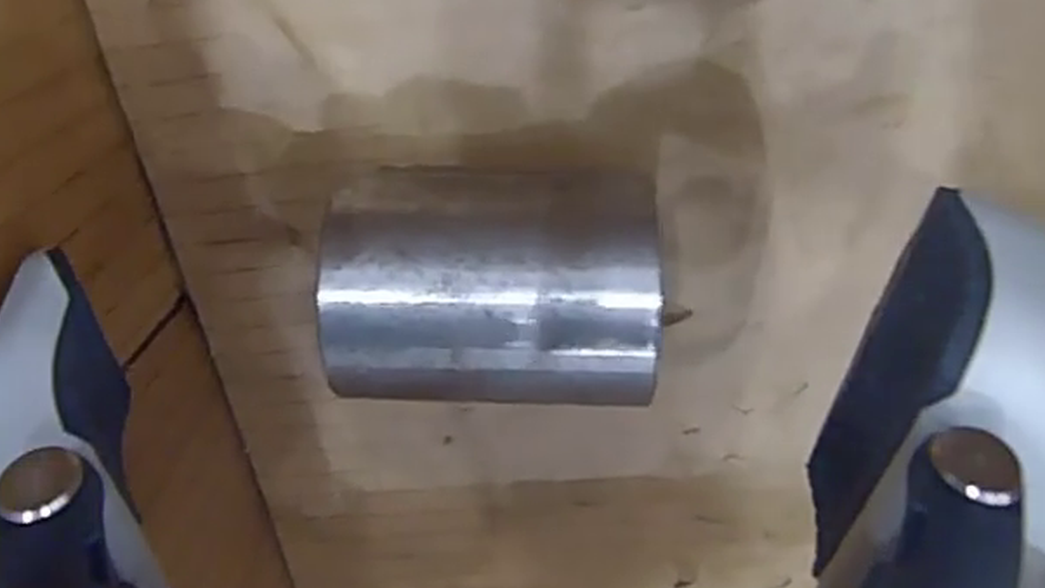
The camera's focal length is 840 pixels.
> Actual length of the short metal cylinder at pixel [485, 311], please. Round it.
2 inches
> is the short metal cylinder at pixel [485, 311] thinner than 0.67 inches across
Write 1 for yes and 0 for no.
0
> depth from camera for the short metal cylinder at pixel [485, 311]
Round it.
5 inches
